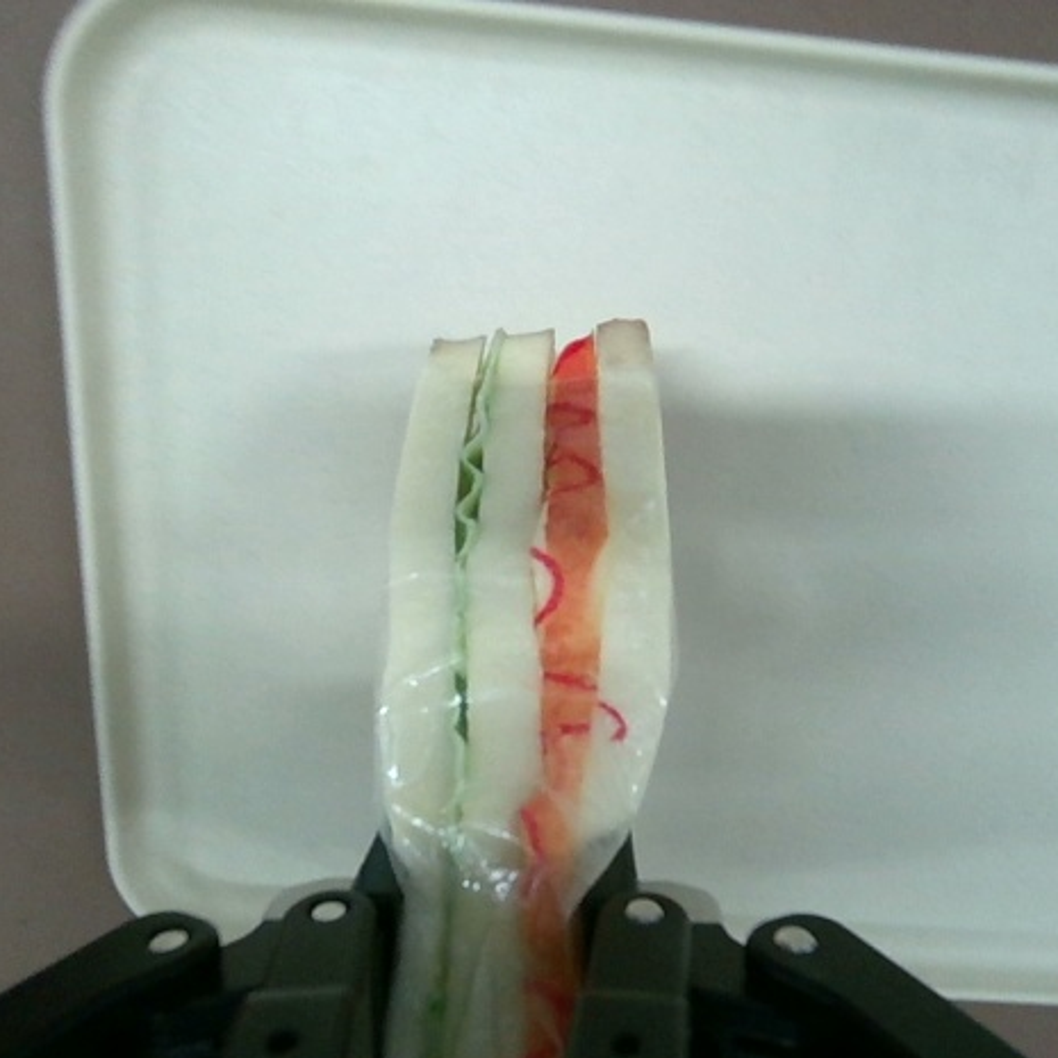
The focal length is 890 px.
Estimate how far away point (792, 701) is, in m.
0.259
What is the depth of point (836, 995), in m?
0.099
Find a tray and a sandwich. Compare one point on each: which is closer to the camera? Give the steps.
Tray: at (984, 458), depth ≈ 23.8 cm
Sandwich: at (522, 683), depth ≈ 12.6 cm
Depths: 12.6 < 23.8
Answer: sandwich
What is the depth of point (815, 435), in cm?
23.5
